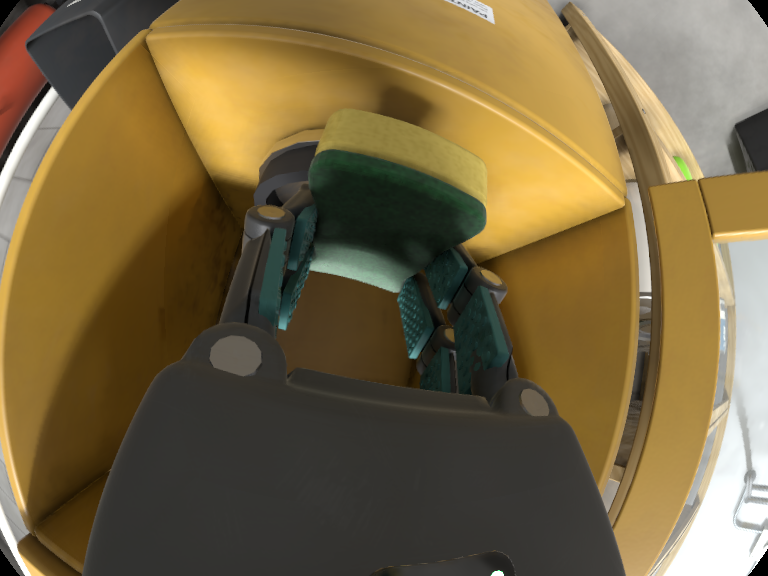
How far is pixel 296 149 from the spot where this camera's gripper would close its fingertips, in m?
0.117

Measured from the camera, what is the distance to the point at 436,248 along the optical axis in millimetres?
110

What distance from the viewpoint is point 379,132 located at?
8.4 centimetres

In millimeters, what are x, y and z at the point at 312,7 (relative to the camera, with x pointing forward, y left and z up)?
(107, 45, 175)

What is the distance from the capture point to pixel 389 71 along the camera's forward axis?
0.119 metres

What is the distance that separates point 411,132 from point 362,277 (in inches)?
3.61

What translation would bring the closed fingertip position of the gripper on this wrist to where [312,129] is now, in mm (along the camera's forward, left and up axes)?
(49, 44, 105)

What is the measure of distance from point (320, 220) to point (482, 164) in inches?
2.62

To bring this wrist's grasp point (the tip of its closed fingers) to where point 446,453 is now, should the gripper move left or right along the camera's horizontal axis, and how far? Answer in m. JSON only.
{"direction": "right", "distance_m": 0.017}

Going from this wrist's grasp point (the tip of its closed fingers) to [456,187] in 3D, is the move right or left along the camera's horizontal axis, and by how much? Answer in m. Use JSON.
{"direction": "right", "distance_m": 0.033}

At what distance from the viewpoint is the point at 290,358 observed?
45.8cm

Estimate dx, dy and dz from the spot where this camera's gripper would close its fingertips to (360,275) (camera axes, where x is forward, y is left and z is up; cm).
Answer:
(3.2, 0.5, -0.4)

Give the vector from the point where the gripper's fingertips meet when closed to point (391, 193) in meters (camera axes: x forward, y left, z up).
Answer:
(-0.043, -0.011, 0.019)

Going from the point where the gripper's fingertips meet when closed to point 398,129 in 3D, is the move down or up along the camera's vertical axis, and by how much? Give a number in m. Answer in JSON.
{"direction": "up", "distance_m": 0.044}

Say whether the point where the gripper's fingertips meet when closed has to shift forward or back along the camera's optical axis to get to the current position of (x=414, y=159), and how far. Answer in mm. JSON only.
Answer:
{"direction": "back", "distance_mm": 45}

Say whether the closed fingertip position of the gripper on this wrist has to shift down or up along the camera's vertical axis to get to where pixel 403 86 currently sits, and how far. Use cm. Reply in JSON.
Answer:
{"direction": "up", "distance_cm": 10.1}

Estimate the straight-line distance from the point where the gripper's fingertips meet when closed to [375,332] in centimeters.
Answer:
38.7

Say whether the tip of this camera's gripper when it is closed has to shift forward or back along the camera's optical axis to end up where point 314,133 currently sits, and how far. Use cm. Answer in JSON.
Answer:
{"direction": "forward", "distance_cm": 4.2}

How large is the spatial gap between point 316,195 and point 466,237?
5.5 centimetres

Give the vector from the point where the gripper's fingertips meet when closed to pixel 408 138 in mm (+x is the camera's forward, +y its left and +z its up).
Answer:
(-42, -17, 40)
